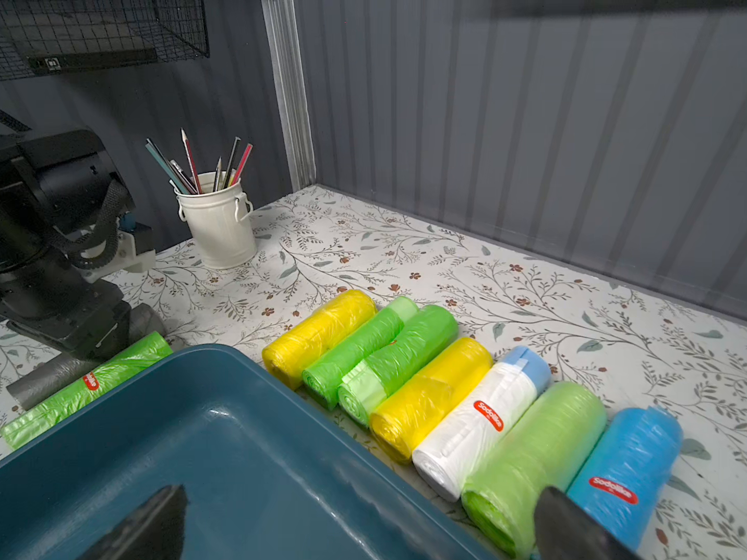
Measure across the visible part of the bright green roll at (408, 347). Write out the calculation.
Actual size ≈ 14.9 cm
Endpoints: (346, 411), (446, 310)
Size in pixels = √((446 - 346)² + (411 - 310)²) = 142 px
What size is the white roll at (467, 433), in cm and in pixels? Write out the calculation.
Actual size ≈ 13.7 cm
Endpoints: (429, 484), (525, 359)
Size in pixels = √((525 - 429)² + (484 - 359)²) = 158 px
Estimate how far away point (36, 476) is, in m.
0.250
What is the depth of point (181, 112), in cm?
64.8
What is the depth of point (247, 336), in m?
0.437
